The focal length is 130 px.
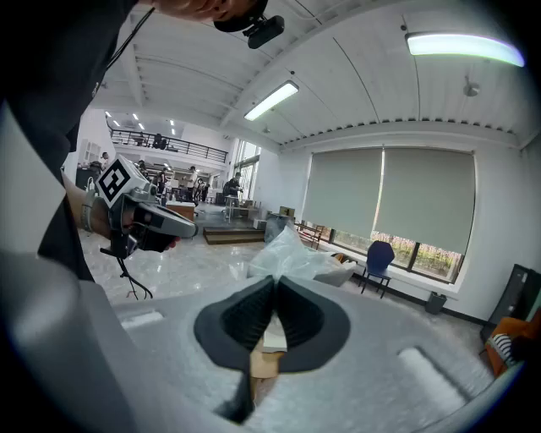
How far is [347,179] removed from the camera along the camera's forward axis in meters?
2.527

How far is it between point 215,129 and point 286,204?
273.4 centimetres

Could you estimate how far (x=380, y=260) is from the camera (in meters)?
1.656

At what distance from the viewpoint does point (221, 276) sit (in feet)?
5.377

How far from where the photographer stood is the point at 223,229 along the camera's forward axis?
3.165m

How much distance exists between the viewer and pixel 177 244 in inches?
85.11

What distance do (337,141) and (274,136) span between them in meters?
1.794

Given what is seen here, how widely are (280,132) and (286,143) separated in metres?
0.611

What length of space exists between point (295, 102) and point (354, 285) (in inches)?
133.37

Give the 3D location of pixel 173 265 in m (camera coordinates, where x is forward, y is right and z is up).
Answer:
(1.552, -1.518, -0.777)

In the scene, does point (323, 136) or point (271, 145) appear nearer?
point (323, 136)

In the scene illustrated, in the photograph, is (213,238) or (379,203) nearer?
(379,203)

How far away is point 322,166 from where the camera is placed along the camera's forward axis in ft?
9.883

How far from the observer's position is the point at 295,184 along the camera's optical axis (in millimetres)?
3525

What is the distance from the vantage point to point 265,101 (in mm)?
1555

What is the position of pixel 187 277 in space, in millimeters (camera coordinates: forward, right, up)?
(1401, -1163, -857)

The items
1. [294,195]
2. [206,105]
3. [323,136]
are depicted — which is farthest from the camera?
[294,195]

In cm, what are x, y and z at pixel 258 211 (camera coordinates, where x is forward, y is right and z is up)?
(445.2, -57.4, 9.0)

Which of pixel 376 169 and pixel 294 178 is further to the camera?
pixel 294 178

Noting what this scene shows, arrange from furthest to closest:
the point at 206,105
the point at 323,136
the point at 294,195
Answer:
the point at 294,195
the point at 323,136
the point at 206,105

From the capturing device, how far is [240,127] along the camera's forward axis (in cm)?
294.5

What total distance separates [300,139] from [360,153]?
1667 mm

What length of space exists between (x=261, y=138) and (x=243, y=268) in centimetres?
345.1
